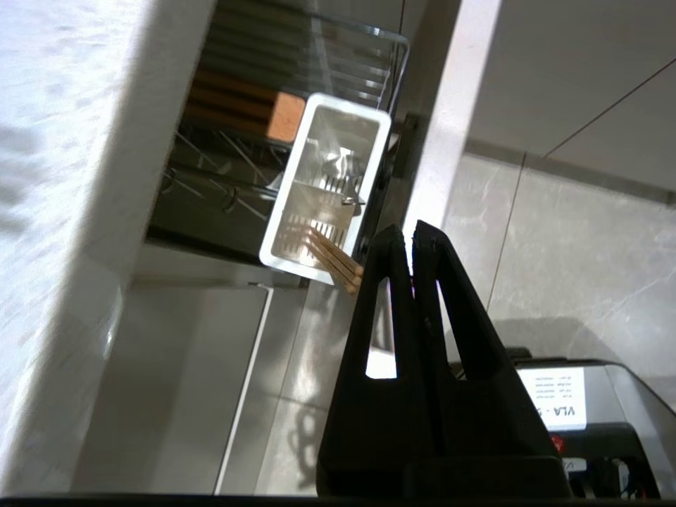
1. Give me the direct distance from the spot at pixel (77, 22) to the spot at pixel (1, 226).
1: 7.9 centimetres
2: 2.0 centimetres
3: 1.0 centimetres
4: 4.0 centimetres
1
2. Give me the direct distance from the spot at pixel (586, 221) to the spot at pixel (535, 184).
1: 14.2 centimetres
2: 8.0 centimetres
1
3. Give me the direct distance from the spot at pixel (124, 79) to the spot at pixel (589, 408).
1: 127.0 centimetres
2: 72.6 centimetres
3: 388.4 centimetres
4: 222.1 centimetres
2
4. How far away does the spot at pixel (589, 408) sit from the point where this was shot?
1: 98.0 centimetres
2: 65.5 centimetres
2
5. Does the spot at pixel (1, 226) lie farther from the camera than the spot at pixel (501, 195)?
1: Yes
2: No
2
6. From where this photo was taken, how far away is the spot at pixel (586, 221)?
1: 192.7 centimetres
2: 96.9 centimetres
2
